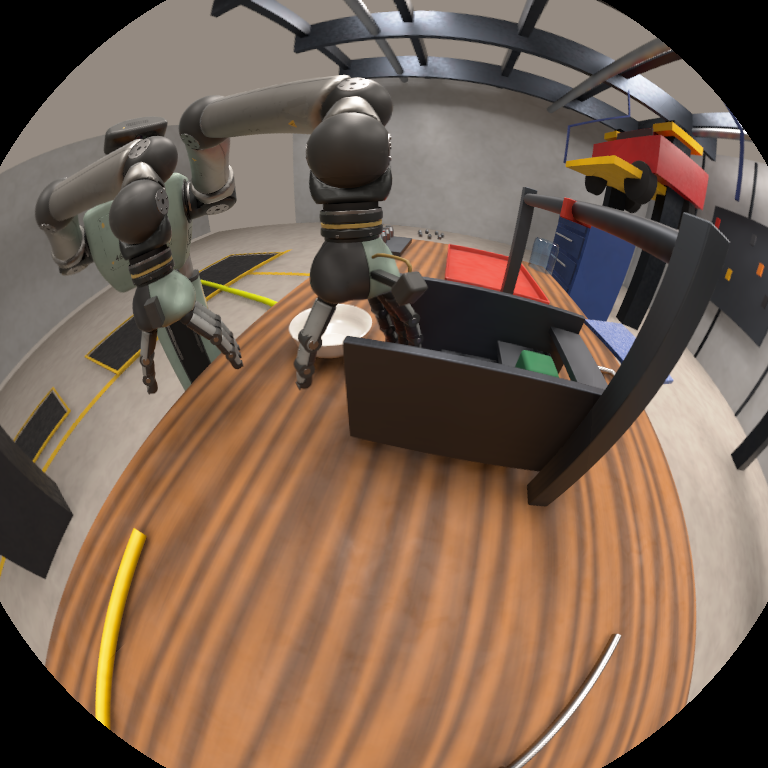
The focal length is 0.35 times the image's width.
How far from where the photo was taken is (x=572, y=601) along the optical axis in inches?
7.28

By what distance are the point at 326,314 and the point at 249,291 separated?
125.24 inches

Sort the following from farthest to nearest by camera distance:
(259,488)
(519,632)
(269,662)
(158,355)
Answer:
(158,355)
(259,488)
(519,632)
(269,662)

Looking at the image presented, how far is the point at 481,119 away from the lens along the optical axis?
150.06 inches

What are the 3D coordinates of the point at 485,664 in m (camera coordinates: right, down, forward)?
(0.105, 0.289, 0.149)

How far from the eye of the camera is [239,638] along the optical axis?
157 mm

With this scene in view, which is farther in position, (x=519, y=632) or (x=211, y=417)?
(x=211, y=417)

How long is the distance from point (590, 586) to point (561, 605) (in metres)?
0.053

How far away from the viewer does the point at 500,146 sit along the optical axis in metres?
4.190

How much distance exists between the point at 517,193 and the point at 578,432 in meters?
7.453

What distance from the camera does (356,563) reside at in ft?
0.794

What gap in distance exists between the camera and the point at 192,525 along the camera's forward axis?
0.800 feet

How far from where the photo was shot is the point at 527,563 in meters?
0.234

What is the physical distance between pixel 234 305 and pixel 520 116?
750.7 cm

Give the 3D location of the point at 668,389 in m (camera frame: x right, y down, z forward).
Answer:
(3.370, 0.065, 1.849)

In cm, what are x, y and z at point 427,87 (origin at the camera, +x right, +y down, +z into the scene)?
(105.7, -720.3, 347.1)

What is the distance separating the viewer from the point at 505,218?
546.2cm

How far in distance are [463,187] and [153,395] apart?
731.2 centimetres

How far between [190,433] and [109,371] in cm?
283.2

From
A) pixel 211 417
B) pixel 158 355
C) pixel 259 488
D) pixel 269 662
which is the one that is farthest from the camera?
pixel 158 355

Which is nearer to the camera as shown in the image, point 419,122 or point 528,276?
point 528,276

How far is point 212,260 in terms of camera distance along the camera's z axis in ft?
13.552
